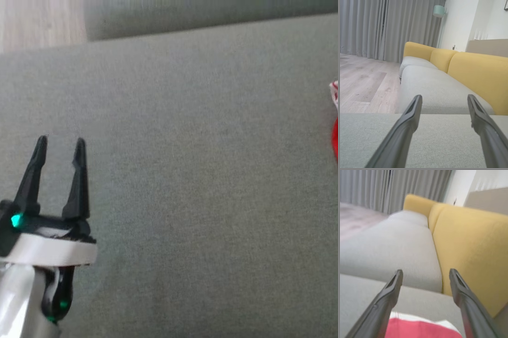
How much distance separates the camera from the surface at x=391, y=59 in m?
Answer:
3.52 metres
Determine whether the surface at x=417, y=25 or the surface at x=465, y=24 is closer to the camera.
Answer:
the surface at x=465, y=24
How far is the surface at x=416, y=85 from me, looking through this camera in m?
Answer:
0.74 metres
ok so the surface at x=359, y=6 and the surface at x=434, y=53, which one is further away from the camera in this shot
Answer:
the surface at x=359, y=6
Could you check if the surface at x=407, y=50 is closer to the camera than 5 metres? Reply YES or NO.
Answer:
YES
